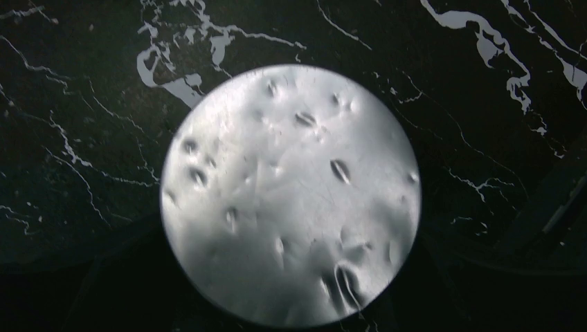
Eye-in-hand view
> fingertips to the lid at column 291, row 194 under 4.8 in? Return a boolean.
True
